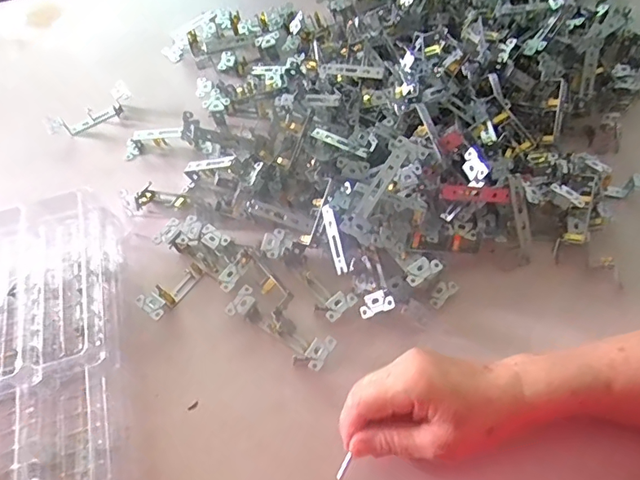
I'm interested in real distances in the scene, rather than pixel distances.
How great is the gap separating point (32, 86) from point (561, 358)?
708mm

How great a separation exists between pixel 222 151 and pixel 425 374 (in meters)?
0.334

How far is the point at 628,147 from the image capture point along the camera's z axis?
1.725ft

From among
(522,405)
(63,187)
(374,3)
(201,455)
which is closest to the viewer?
(522,405)

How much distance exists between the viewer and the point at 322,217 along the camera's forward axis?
46.9cm

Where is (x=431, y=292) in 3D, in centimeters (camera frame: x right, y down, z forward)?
(10.7, 5.0, 45.7)

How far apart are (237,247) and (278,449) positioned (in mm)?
204

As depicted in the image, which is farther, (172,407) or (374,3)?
(374,3)

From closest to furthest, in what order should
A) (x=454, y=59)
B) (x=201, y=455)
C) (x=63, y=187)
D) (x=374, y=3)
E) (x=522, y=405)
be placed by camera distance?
1. (x=522, y=405)
2. (x=201, y=455)
3. (x=454, y=59)
4. (x=63, y=187)
5. (x=374, y=3)

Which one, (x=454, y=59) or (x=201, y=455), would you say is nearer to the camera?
(x=201, y=455)

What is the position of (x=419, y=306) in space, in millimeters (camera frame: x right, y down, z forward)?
(91, 61, 436)

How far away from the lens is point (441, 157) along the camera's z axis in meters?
0.467

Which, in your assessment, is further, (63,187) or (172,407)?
(63,187)

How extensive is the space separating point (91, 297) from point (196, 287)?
0.096 meters

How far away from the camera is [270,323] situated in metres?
0.461

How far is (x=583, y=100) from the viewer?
507mm

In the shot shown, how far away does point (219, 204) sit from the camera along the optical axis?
530 mm

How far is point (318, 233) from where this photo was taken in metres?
0.475

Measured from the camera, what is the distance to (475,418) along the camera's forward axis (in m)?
0.335

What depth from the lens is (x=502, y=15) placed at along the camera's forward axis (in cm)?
59.3

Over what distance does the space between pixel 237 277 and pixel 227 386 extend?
101mm

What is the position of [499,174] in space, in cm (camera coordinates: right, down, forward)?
(17.1, -6.2, 45.4)

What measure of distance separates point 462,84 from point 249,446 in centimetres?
43.6
